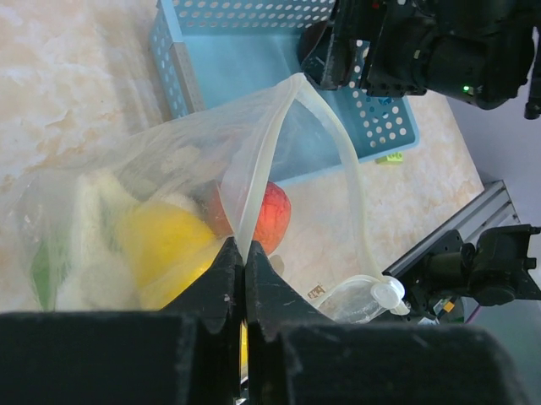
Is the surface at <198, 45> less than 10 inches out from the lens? Nope.
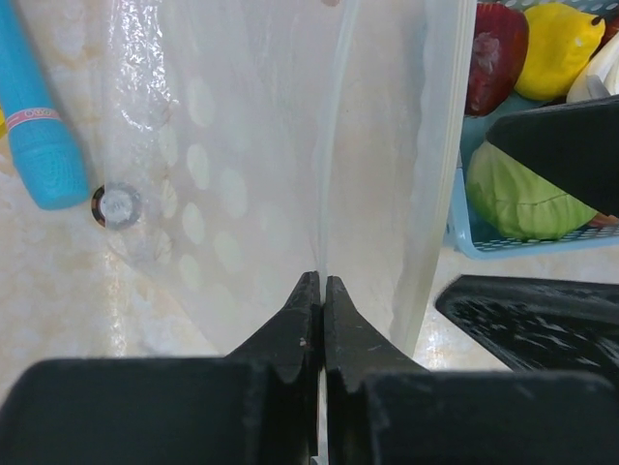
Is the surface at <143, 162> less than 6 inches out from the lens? Nope.
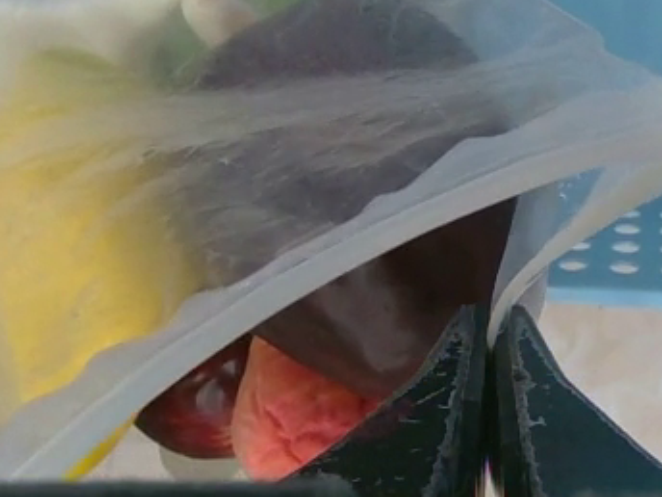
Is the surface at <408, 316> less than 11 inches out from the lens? Yep.
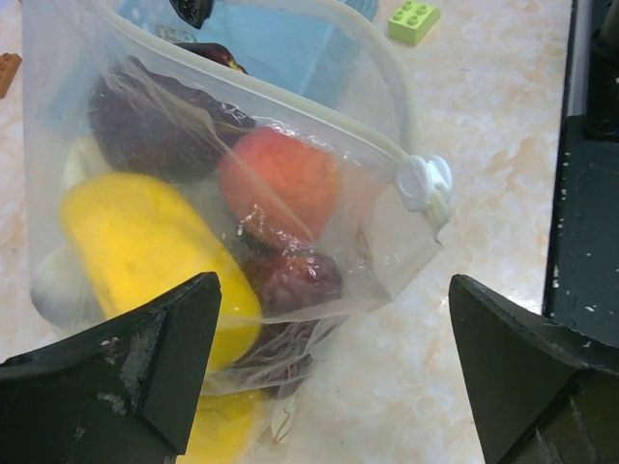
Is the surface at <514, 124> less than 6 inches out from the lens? Nope.
